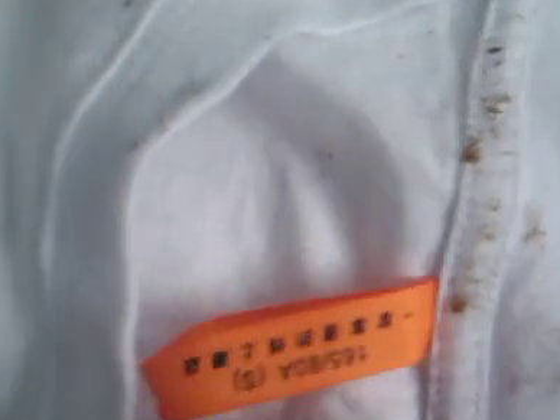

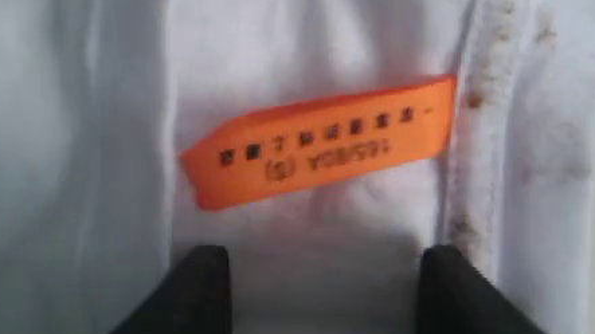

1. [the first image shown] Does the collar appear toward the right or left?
right
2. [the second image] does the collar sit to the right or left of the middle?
right
